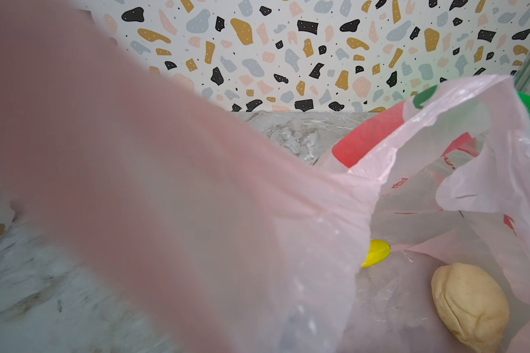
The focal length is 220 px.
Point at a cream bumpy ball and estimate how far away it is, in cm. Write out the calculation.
Pixel: (472, 303)
Edge pixels: (448, 328), (496, 282)
Apparent size = √((496 − 448)² + (328 − 282)²) = 66 px
Actual size ≈ 7.2 cm
Depth = focal length × actual size ÷ apparent size = 220 × 7.2 ÷ 66 = 24.0 cm
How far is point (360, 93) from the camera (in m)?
0.68
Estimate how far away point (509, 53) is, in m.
0.65
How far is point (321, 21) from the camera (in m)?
0.55
